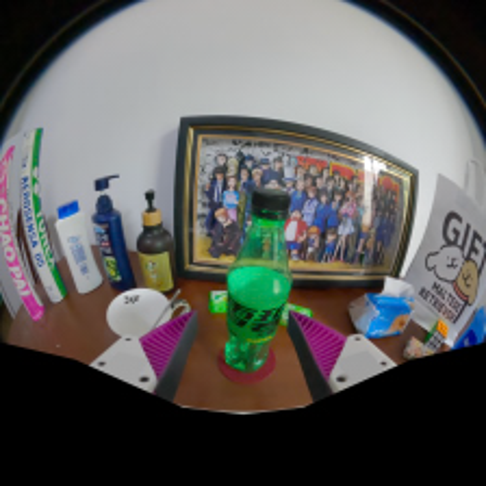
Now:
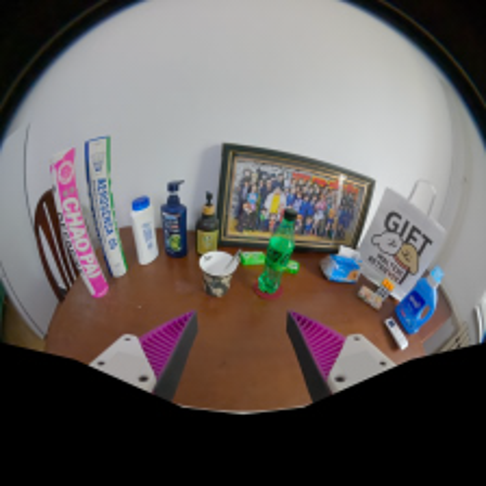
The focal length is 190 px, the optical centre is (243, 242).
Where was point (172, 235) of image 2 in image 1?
[106, 257]
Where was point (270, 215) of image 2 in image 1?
hidden
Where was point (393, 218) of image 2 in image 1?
[453, 222]
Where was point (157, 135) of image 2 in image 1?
[113, 128]
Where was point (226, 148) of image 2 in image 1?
[185, 123]
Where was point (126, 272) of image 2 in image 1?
[64, 299]
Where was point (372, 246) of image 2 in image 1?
[426, 272]
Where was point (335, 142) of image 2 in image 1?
[356, 115]
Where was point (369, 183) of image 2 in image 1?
[412, 174]
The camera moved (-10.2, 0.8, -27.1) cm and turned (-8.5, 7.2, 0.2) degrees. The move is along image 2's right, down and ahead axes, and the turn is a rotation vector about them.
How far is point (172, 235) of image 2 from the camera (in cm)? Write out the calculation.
Match in image 1: (106, 257)
Lens distortion: too large to triangulate
Estimated depth: about 54.4 cm
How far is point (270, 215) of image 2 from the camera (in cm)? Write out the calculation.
Match in image 1: hidden, so can't triangulate
Estimated depth: about 65.6 cm
